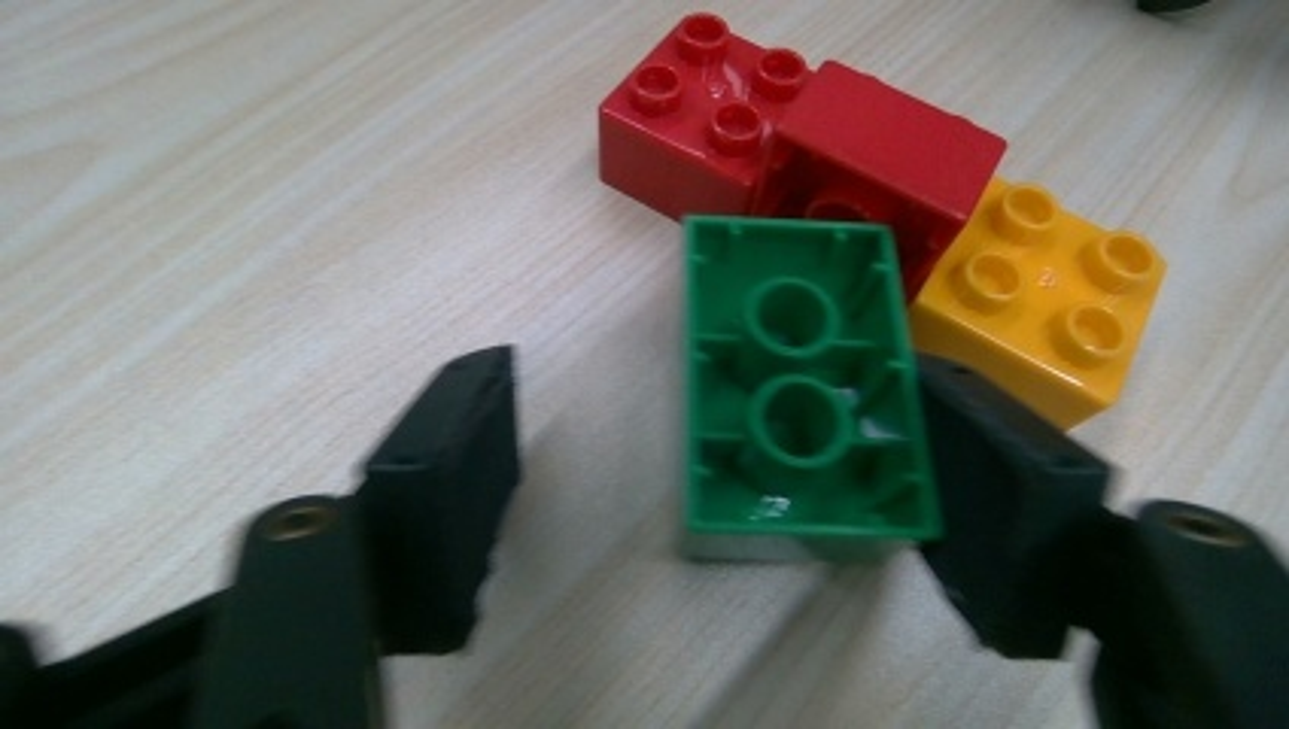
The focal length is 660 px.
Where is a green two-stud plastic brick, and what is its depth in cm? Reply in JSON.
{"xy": [779, 290], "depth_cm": 8.2}
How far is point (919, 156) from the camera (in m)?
0.10
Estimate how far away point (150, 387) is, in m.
0.11
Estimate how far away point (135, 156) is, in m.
0.13
